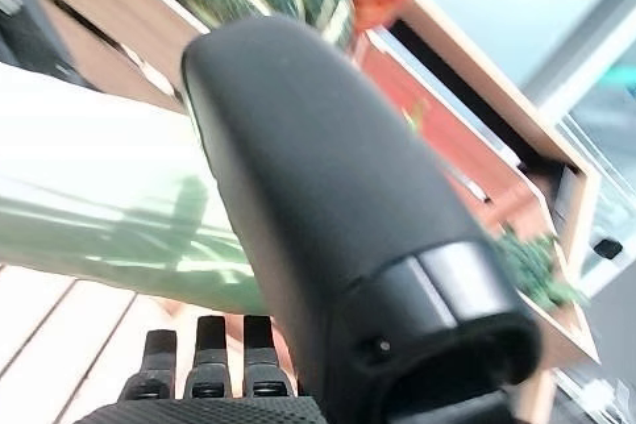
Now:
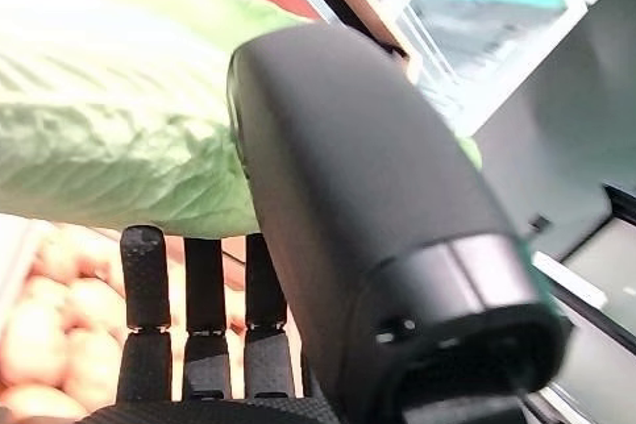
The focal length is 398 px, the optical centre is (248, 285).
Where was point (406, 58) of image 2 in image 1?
[580, 176]
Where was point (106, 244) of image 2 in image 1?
hidden
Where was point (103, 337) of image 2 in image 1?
out of view
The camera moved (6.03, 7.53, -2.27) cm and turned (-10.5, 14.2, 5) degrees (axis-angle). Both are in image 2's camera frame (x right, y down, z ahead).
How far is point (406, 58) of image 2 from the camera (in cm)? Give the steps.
Match in image 1: (580, 176)
Lens distortion: small
Corrected for the turn = (580, 176) rotated by (10.5, -14.2, -5) degrees = (443, 93)
Shift in x = 443 - 406 = 37 px
Pixels from centre = 443 - 248 = 195 px
Depth = (focal length × move right - pixels from centre × move ahead) / shift = (398 × 6.03 - 195 × (-2.27)) / 37 = (2399.94 - (-442.65)) / 37 = 2842.59 / 37 = 76.8 cm
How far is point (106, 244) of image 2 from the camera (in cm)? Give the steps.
Match in image 1: hidden, so can't triangulate
Estimated depth ≈ 51.5 cm
